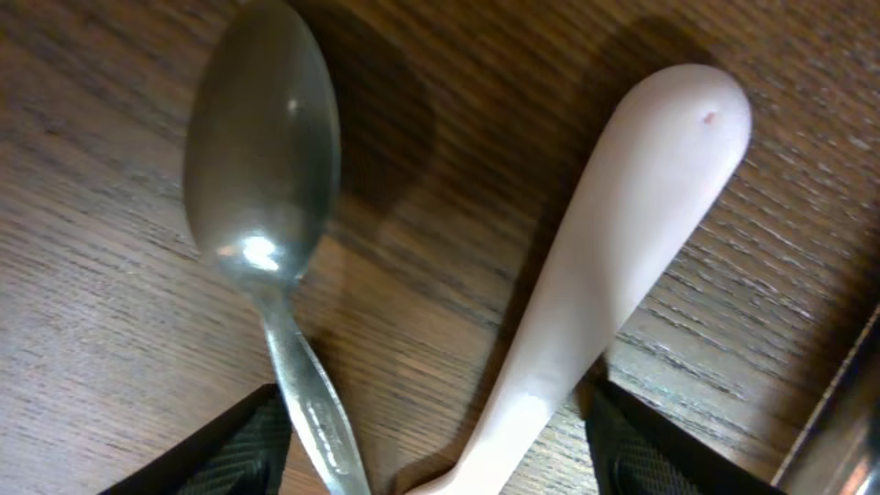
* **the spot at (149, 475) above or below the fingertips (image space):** below
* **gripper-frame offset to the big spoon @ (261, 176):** left by 24 mm, up by 54 mm and back by 10 mm
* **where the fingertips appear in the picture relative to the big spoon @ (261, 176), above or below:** below
